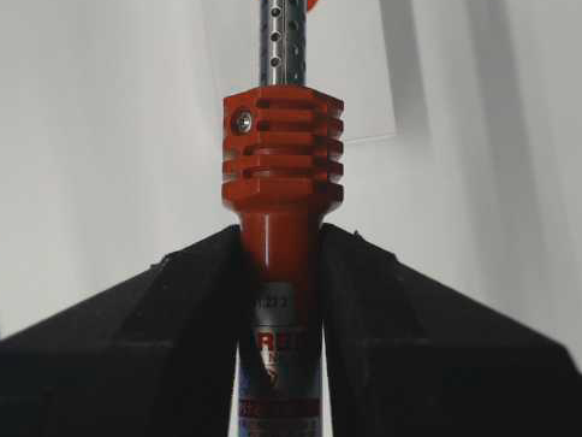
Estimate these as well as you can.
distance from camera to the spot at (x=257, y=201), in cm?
14.6 centimetres

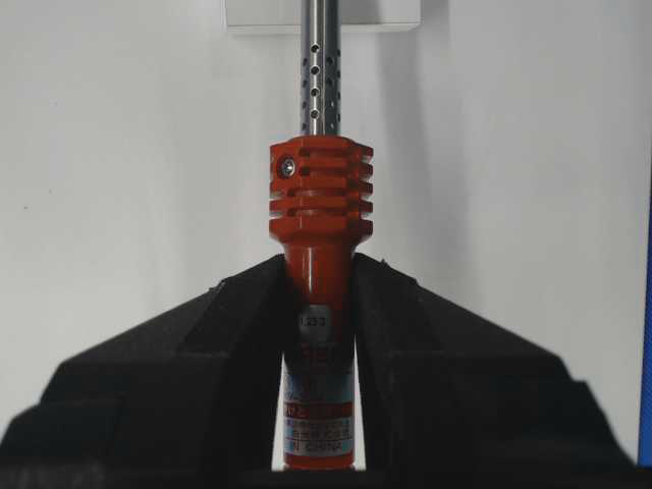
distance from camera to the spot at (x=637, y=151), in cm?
21.7 centimetres

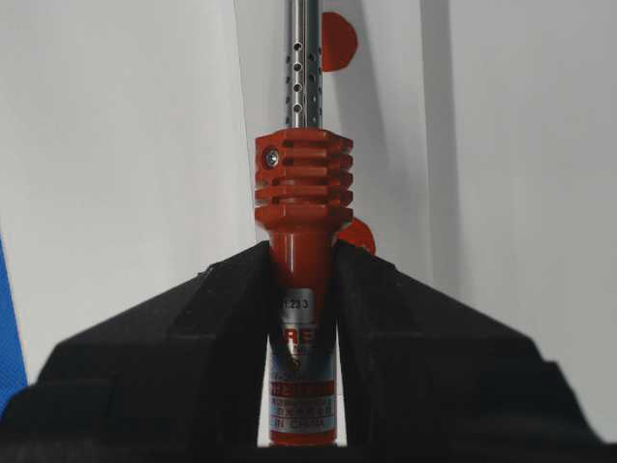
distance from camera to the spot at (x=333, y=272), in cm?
14.8 centimetres

